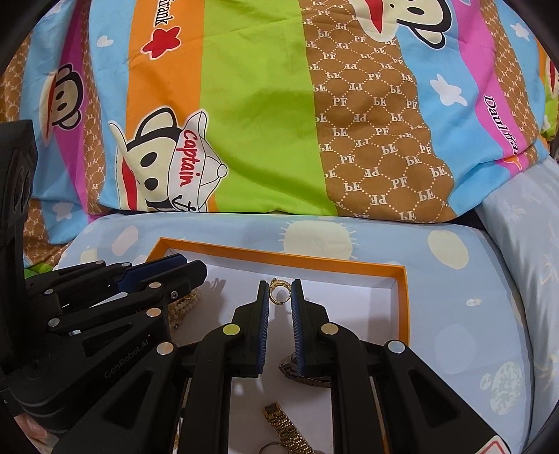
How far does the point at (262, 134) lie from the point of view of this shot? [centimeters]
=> 24.1 cm, roughly.
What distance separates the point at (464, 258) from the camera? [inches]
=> That's 6.2 in.
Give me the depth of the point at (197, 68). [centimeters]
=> Its depth is about 22.1 cm.
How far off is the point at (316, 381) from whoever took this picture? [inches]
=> Approximately 4.5 in.
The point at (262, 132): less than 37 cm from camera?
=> yes
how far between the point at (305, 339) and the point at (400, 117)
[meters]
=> Estimated: 0.269 m.
